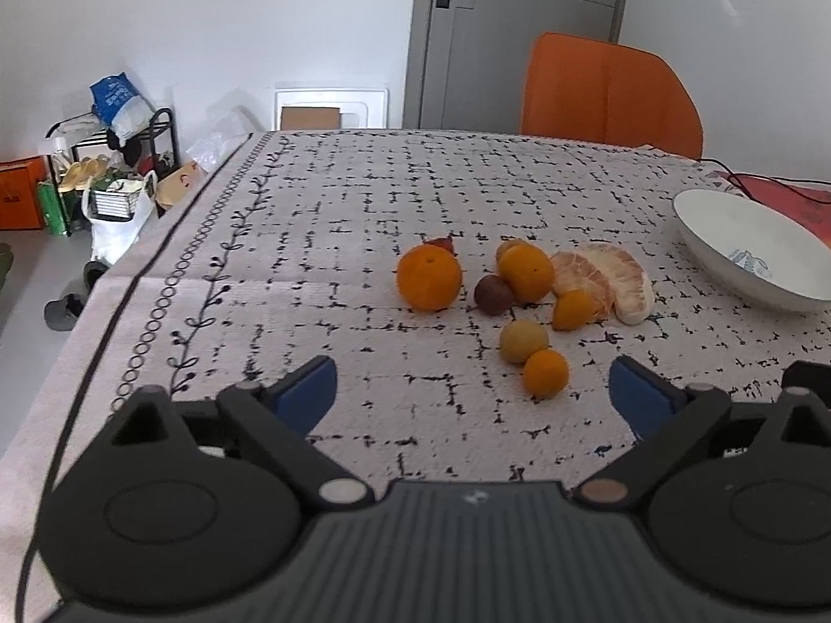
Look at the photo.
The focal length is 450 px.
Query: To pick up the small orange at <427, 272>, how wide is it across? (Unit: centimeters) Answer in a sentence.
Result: A grasp on the small orange at <427, 272> requires a jaw opening of about 4.0cm.
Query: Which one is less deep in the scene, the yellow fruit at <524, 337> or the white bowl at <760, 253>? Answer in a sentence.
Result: Between the yellow fruit at <524, 337> and the white bowl at <760, 253>, the lens is nearest to the yellow fruit.
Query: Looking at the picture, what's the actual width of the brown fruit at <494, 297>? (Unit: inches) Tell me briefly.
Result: The width of the brown fruit at <494, 297> is 1.0in.
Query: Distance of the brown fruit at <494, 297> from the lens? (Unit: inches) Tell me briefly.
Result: The brown fruit at <494, 297> sits 11.0in from the camera.
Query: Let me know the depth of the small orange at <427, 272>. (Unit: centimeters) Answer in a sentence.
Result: The small orange at <427, 272> lies at roughly 26.7cm from the camera.
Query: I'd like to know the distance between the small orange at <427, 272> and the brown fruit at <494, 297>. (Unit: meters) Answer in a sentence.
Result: The Euclidean distance from the small orange at <427, 272> to the brown fruit at <494, 297> measures 0.046m.
